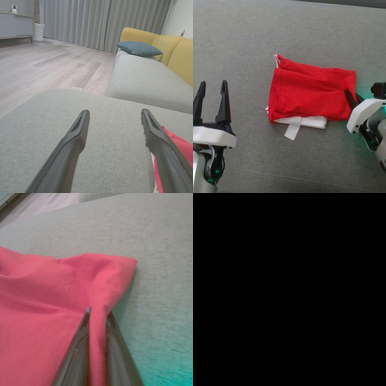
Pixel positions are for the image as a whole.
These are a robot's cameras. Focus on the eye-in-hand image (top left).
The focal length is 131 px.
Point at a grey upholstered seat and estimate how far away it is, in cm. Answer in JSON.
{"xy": [45, 133], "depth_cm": 26.2}
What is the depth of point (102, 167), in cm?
21.9
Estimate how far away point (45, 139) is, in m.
0.249
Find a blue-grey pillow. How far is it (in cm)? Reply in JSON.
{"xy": [140, 49], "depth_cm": 161.8}
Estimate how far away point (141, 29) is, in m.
3.336
